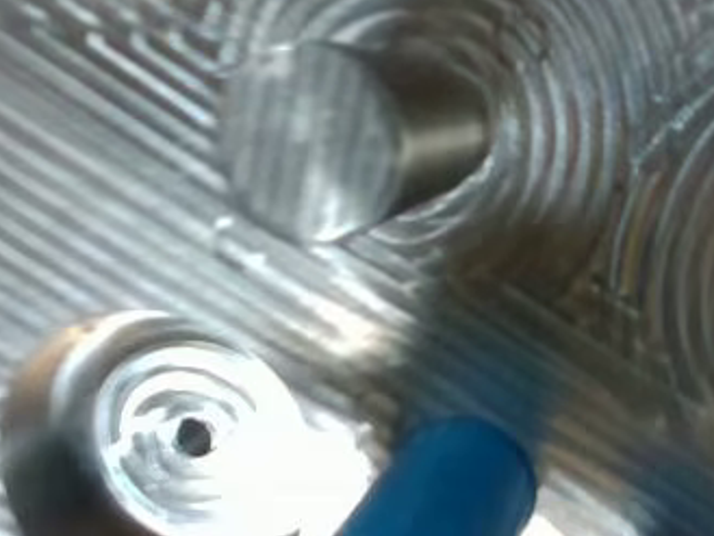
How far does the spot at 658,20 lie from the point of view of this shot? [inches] 6 inches
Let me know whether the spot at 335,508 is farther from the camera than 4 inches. yes
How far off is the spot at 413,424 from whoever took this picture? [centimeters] 16 centimeters
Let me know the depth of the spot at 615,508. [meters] 0.15 meters
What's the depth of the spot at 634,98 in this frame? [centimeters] 14 centimeters
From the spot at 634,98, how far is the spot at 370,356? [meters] 0.04 meters
